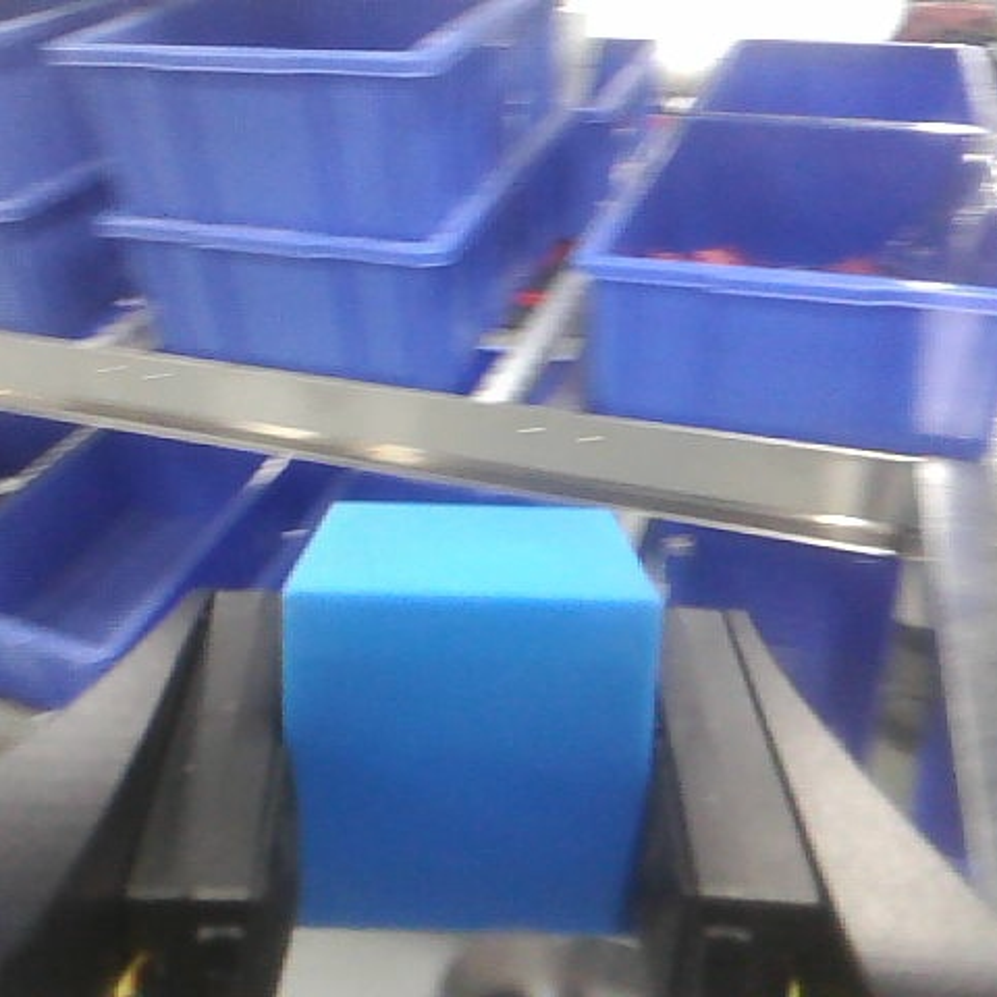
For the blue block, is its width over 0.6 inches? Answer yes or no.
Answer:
Yes
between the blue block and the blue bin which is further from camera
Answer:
The blue bin
